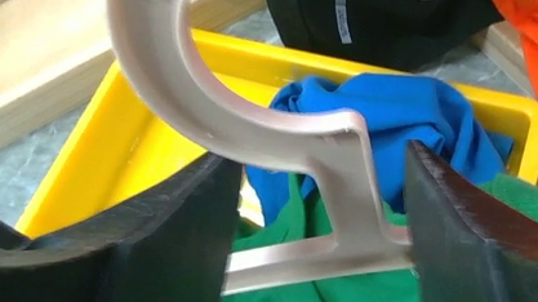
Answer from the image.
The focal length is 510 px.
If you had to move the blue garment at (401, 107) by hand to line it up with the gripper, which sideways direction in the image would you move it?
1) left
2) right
1
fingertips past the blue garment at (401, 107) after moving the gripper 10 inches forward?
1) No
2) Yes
2
